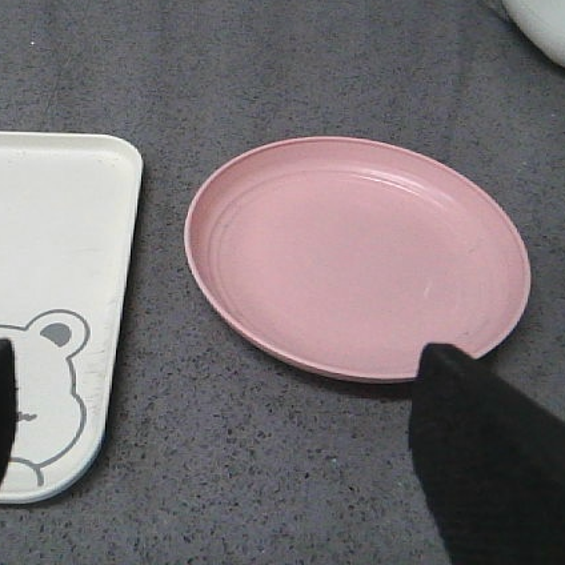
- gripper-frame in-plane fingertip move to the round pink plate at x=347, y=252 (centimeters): 8.2 to the right and 9.3 down
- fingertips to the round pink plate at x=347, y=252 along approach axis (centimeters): 27.7
